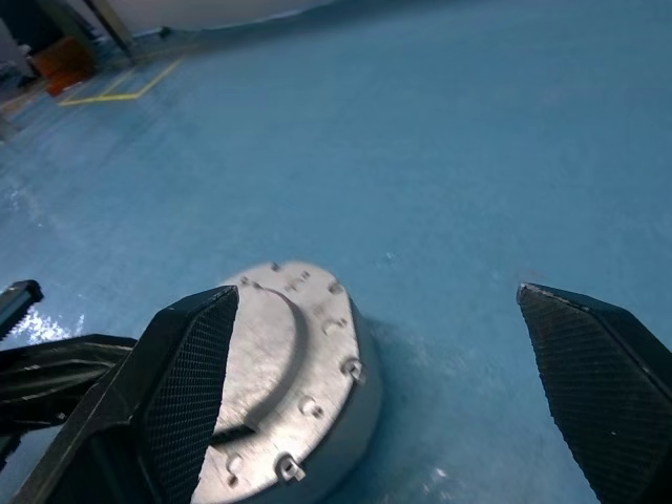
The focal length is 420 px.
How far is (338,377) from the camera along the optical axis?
0.435 feet

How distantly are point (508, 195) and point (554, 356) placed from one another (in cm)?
14.2

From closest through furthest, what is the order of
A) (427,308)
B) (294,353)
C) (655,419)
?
(655,419) → (294,353) → (427,308)

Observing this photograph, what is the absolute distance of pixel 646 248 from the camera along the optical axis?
0.168 metres

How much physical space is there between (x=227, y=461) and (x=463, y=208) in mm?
162

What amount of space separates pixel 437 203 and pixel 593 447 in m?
0.168

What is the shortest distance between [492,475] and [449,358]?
0.144 ft

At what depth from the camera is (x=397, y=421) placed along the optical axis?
16.0 cm

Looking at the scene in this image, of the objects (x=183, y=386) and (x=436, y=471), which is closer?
(x=183, y=386)

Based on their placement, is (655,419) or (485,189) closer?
(655,419)

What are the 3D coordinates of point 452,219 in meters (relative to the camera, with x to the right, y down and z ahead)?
(0.062, -0.017, 0.216)

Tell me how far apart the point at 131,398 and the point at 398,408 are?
4.85 inches

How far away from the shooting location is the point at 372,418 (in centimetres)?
14.7

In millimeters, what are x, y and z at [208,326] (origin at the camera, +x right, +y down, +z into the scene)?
(-25, 15, 83)

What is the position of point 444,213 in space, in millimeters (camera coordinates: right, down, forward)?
(60, -21, 221)

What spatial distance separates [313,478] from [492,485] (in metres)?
0.059

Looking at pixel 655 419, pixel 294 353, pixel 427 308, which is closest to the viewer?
pixel 655 419

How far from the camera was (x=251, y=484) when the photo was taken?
0.396ft

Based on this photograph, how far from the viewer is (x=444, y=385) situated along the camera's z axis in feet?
0.528

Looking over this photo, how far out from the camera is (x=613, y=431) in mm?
68

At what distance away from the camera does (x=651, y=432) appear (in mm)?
61

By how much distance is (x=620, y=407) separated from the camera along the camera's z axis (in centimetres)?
6.7

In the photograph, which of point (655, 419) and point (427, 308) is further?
point (427, 308)
